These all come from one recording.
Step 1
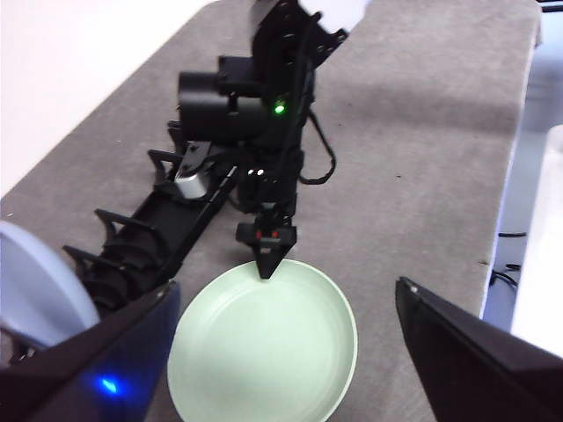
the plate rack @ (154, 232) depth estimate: 19 in
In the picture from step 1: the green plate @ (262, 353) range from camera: 17 in
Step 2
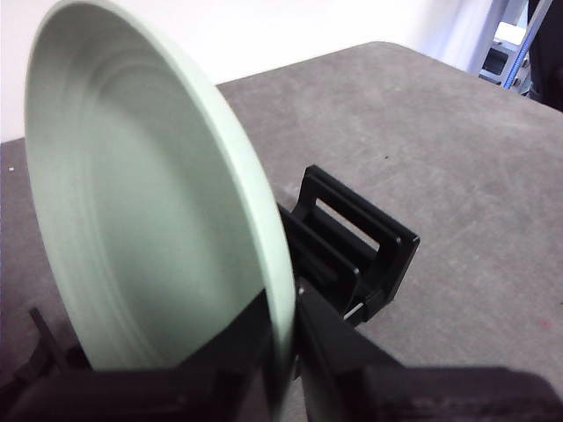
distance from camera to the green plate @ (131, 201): 7 in
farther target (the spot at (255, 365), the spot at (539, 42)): the spot at (539, 42)
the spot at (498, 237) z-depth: 17 in
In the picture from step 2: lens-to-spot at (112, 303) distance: 8 in
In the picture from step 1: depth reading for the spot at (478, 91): 24 in
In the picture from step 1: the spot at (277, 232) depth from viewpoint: 17 in
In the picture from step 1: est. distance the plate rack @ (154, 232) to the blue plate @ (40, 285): 5 in
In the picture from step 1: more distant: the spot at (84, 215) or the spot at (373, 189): the spot at (84, 215)
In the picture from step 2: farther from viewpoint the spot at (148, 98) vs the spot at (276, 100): the spot at (276, 100)
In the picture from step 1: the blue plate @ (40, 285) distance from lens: 17 in
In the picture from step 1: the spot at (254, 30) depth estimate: 13 in
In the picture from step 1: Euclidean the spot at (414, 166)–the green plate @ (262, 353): 13 in
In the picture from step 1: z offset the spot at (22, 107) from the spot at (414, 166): 6 in
